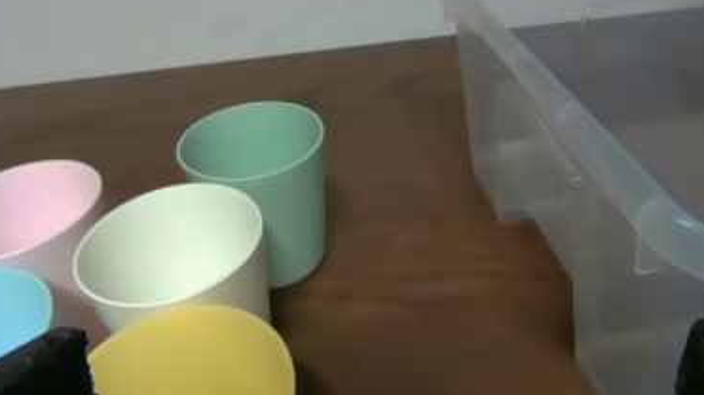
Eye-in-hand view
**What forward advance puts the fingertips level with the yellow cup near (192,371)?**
About 9.5 cm.

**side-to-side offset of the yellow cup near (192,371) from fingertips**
6.6 cm left.

